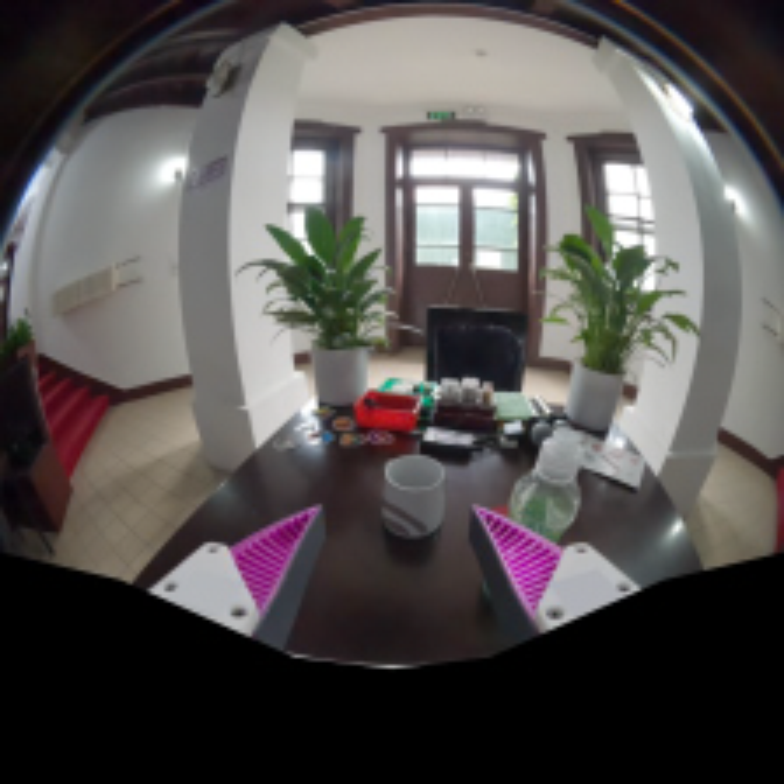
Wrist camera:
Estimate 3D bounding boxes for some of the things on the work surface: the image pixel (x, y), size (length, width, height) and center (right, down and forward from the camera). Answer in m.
- white ceramic mug: [414, 484], [0.090, 0.083, 0.091], [0.032, 0.154, 0.427] m

